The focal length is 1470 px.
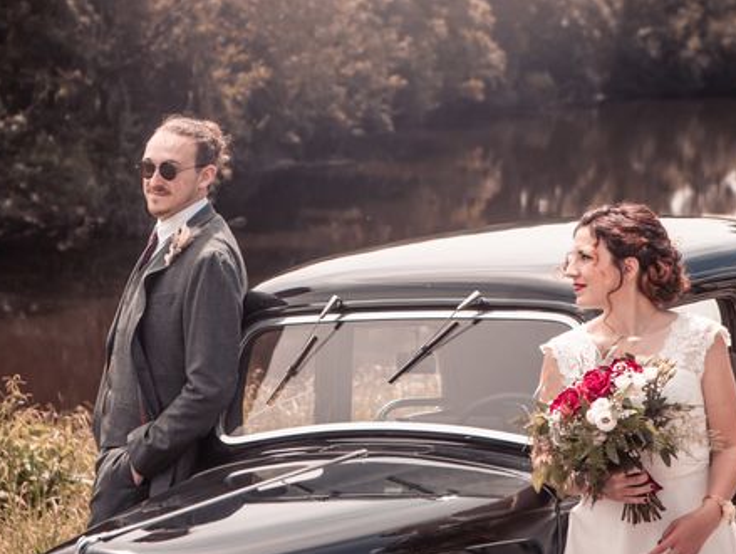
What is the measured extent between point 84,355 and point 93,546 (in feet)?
51.2

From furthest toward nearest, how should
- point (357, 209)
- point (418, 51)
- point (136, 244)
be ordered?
point (418, 51) > point (357, 209) > point (136, 244)

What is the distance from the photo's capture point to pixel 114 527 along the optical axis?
13.4 feet

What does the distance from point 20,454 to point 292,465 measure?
4879 millimetres

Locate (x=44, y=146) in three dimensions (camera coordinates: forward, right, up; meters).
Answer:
(29.33, -6.48, 2.60)

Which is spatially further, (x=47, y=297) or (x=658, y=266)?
(x=47, y=297)

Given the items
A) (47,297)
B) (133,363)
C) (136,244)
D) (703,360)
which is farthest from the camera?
(136,244)

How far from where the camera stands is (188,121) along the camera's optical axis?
513 centimetres

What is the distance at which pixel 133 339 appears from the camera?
499 centimetres

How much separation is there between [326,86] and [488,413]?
38.5 m

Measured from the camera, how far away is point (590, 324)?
4.32 meters

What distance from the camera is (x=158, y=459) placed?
479 cm

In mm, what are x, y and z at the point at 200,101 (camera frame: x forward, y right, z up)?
(33421, -3815, 3986)

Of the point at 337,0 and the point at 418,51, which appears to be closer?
the point at 337,0

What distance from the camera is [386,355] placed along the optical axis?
4.88 metres

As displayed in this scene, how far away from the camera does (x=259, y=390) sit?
505 centimetres

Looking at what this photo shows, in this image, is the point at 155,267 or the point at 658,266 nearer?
the point at 658,266

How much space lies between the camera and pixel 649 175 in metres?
46.0

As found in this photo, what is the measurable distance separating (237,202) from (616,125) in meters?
37.1

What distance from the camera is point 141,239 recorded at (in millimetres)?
30083

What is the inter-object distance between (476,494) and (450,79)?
2469 inches

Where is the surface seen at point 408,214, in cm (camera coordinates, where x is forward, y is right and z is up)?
(3543, 97, 151)

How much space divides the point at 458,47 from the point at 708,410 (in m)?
61.7
